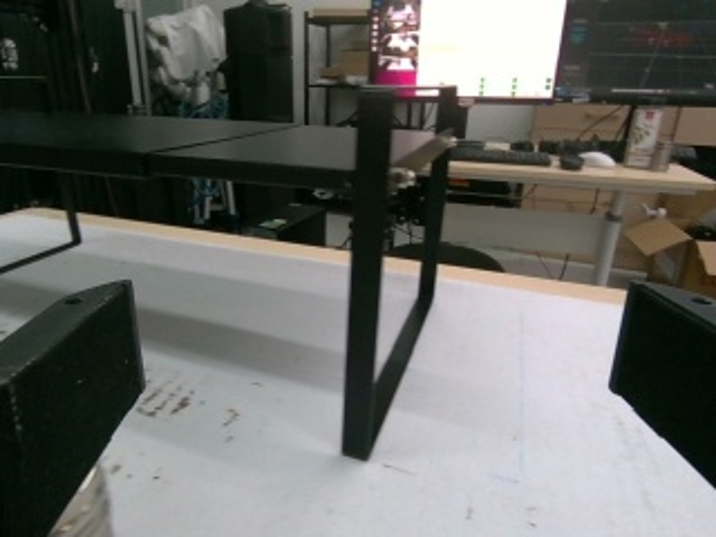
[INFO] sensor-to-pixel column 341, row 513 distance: 21.9 cm
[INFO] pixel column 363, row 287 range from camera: 21.3 cm
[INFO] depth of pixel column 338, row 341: 36.1 cm
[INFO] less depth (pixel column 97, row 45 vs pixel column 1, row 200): Pixel column 1, row 200
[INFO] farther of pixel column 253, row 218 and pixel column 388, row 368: Pixel column 253, row 218
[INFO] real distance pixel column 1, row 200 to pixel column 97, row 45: 81.5 cm
